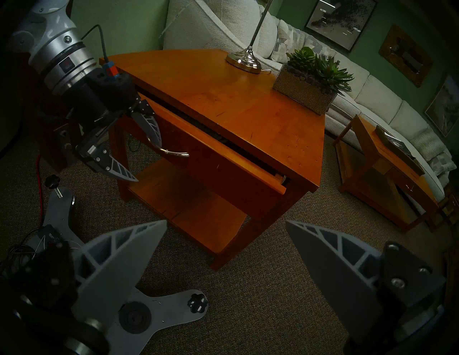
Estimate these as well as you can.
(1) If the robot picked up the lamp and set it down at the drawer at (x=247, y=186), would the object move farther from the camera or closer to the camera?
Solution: closer
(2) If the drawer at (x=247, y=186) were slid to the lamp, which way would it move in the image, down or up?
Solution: up
